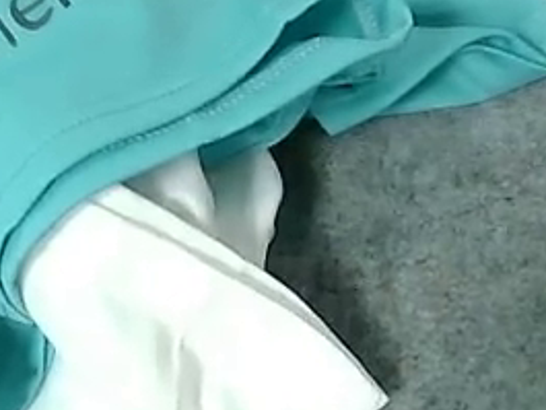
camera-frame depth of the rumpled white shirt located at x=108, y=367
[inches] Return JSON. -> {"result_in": 10.2}
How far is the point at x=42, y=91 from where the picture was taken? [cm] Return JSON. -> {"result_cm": 26.4}
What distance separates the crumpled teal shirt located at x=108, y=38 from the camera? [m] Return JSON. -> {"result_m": 0.274}
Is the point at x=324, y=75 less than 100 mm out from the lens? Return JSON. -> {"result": false}
